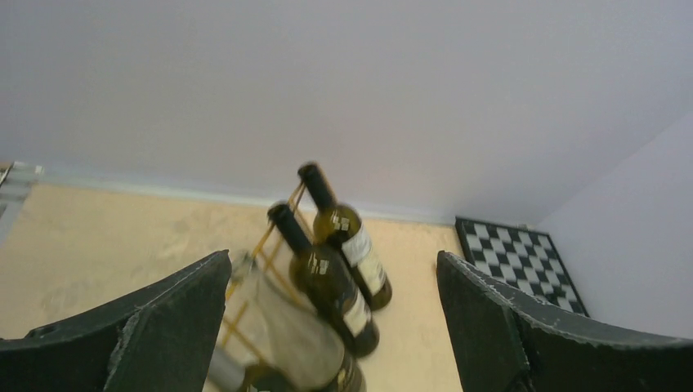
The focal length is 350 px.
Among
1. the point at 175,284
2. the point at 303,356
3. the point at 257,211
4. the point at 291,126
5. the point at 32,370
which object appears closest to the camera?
the point at 32,370

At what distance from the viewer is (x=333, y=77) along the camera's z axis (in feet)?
1.759

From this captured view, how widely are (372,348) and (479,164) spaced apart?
441mm

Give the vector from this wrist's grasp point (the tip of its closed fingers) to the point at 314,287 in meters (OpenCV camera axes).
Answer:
(-0.041, 0.089, 0.305)

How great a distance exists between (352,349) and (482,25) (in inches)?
20.25

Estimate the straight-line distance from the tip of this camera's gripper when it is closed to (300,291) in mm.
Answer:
332

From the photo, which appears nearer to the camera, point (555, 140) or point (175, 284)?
point (175, 284)

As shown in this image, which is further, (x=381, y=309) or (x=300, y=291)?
(x=381, y=309)

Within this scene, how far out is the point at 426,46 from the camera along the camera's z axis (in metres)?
0.519

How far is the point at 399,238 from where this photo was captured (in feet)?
2.546

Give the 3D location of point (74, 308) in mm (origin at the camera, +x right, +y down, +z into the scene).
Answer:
(-382, 150, 478)

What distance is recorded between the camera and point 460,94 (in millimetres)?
599

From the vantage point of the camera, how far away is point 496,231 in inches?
34.82

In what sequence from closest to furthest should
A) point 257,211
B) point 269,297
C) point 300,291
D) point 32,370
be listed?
point 32,370, point 269,297, point 300,291, point 257,211

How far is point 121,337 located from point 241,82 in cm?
50.4

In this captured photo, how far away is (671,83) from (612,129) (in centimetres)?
11.6

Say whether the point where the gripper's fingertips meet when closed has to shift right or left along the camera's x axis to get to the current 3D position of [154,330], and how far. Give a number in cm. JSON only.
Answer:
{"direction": "left", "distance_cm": 4.3}

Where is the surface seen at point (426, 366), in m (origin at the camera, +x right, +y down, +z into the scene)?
(0.132, 0.296, 0.617)

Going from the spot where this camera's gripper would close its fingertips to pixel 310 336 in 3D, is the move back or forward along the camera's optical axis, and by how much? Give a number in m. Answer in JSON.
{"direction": "forward", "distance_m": 0.265}

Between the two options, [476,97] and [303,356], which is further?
[476,97]

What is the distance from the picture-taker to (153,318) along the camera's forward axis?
8.8cm

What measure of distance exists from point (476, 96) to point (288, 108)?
0.321 m

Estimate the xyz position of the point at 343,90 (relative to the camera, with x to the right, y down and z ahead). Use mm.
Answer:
(-13, -173, 559)

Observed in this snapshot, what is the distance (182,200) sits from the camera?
63.8 cm

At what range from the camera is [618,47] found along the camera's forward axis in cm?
56.9

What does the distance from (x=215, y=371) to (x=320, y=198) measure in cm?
24.5

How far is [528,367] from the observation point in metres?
0.073
